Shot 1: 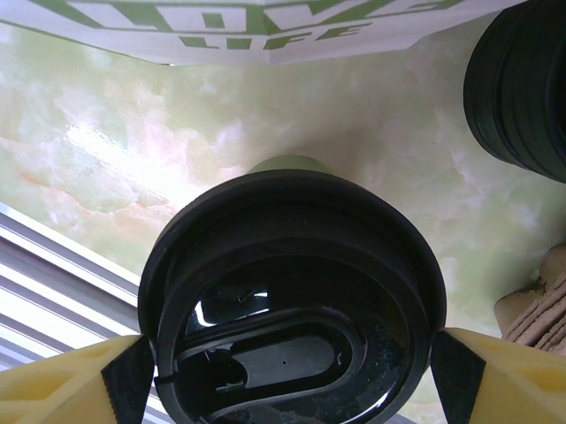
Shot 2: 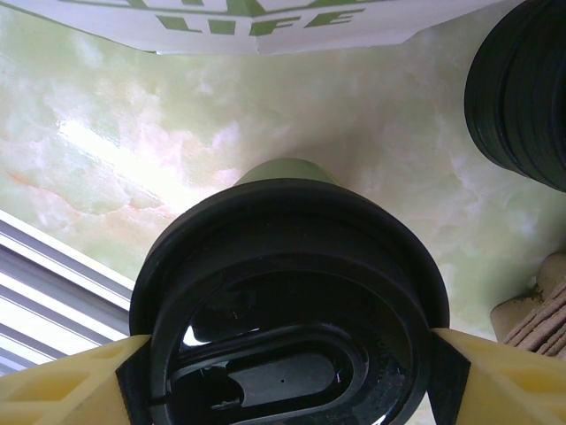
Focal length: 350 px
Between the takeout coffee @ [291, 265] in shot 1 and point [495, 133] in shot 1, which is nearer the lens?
takeout coffee @ [291, 265] in shot 1

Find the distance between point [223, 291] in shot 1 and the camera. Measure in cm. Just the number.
8.3

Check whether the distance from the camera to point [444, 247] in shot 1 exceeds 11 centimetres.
Yes

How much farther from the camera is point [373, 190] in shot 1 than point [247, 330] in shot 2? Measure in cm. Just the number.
12.1

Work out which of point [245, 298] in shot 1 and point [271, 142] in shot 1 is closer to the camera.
point [245, 298] in shot 1

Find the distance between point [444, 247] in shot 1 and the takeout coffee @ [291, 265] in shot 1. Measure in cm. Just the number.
16.2

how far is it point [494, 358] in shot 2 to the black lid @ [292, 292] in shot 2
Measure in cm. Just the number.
4.5

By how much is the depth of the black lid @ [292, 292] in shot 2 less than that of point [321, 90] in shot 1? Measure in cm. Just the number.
10.5

